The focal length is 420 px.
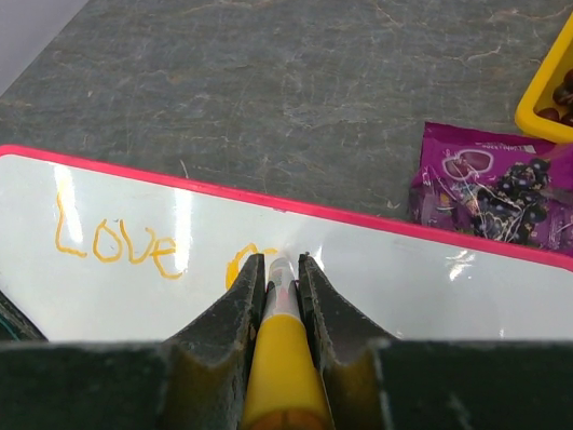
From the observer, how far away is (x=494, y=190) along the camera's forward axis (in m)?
0.321

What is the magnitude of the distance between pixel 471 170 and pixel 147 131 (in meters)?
0.376

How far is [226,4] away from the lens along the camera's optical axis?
0.601 metres

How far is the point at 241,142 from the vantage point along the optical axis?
48.1 cm

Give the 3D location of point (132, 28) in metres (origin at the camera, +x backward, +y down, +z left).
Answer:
(-0.623, -0.276, 0.229)

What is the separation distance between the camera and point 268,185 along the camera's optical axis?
44.8cm

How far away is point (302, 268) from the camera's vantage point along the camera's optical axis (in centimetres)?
13.0

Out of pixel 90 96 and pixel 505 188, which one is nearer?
pixel 505 188

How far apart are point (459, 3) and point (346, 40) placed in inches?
5.58

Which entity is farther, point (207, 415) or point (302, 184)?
point (302, 184)

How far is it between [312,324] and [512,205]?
0.906 ft

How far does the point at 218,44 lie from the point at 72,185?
38.6 centimetres

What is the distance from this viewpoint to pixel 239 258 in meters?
0.226

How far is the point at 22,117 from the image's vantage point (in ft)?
1.923

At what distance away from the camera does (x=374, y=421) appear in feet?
0.135

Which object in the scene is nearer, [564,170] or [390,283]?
[390,283]

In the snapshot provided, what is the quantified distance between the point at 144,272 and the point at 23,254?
3.30 inches

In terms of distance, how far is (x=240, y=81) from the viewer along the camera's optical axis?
1.725 ft

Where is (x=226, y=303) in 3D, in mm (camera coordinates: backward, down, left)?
(-102, 21, 15)

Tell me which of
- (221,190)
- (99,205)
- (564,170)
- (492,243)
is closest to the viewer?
(492,243)

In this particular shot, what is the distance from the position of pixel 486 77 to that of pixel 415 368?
49.2 centimetres

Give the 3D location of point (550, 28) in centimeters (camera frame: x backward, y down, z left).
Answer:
(-46.2, -20.7, -29.3)

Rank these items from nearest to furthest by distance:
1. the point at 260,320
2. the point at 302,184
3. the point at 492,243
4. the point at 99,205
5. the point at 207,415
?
1. the point at 207,415
2. the point at 260,320
3. the point at 492,243
4. the point at 99,205
5. the point at 302,184
